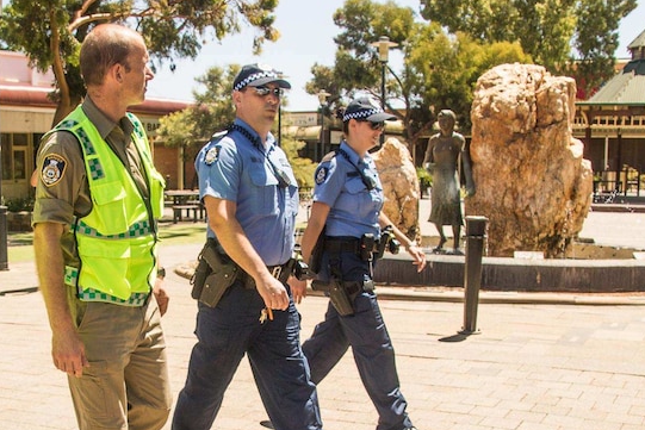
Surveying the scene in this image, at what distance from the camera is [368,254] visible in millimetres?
4944

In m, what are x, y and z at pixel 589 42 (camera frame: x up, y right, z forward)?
(9.61, 14.84, 51.95)

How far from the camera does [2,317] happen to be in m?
9.26

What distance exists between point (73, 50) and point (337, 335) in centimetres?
1676

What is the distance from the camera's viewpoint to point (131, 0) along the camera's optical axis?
22.3 meters

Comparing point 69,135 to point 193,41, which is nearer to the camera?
point 69,135

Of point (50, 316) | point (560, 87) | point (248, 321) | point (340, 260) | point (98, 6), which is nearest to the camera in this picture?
point (50, 316)

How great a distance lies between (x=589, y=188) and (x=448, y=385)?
7.57 m

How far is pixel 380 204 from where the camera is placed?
5195 millimetres

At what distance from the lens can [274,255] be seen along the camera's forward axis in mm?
4018

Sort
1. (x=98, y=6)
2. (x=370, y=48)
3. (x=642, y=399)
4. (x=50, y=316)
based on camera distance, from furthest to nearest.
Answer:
1. (x=370, y=48)
2. (x=98, y=6)
3. (x=642, y=399)
4. (x=50, y=316)

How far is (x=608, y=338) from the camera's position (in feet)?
26.3

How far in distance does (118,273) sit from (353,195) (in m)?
2.01

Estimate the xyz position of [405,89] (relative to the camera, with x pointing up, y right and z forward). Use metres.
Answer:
(6.08, 4.04, 44.88)

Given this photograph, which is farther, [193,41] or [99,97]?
[193,41]

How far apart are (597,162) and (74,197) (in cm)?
5172

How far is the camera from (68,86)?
853 inches

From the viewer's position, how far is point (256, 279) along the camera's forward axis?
12.2 ft

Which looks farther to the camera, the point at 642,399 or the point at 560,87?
the point at 560,87

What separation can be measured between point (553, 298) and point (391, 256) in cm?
199

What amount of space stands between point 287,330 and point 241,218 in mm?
534

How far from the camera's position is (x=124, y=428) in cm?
323

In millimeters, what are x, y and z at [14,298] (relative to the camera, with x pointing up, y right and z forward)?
(-991, -3658, 10658)
